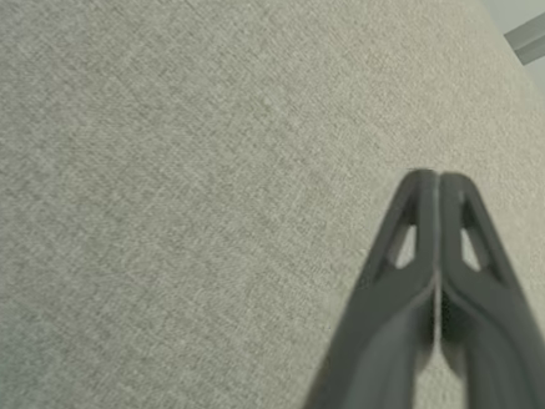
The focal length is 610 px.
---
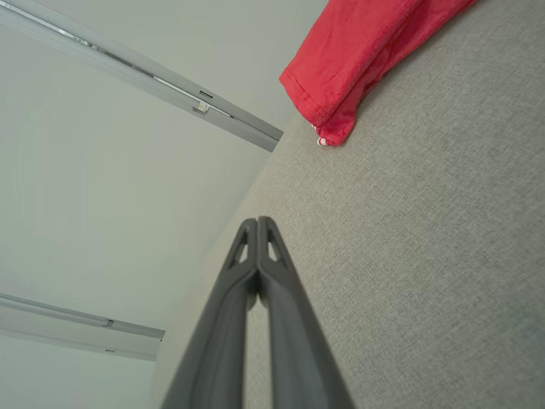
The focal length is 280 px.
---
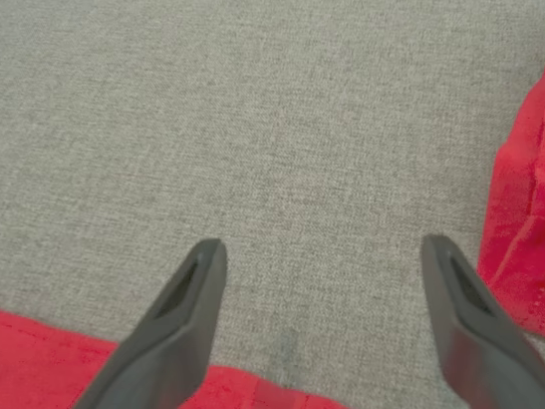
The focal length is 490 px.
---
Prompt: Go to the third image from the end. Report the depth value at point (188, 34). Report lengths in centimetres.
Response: Its depth is about 20.8 cm.

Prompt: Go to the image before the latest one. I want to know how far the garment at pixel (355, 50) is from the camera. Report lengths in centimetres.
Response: 24.6 cm from the camera.

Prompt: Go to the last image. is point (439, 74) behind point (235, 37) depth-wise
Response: Nope.

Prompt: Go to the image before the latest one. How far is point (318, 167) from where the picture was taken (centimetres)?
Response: 29.5 cm, roughly.

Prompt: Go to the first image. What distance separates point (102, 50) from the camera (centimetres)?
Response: 18.7 cm or so.

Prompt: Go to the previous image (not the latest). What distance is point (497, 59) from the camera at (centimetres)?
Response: 17.4 cm or so.

